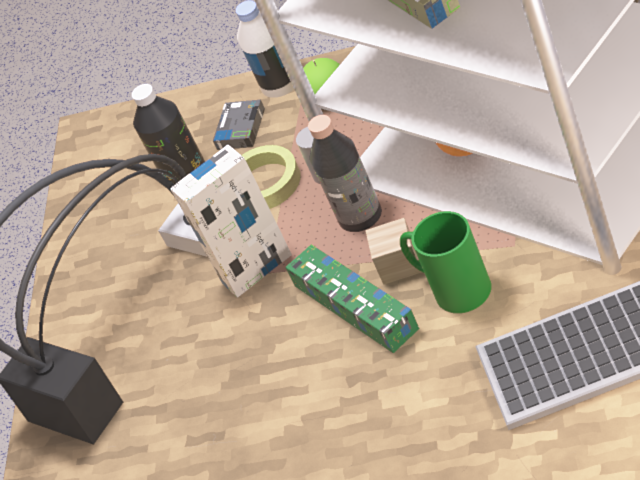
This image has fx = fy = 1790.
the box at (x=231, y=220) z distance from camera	228cm
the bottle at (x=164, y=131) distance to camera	246cm
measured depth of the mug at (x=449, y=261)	215cm
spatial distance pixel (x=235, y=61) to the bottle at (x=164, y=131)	125cm
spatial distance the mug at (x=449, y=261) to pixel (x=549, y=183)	24cm
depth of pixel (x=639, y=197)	224cm
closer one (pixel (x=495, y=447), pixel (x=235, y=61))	pixel (x=495, y=447)
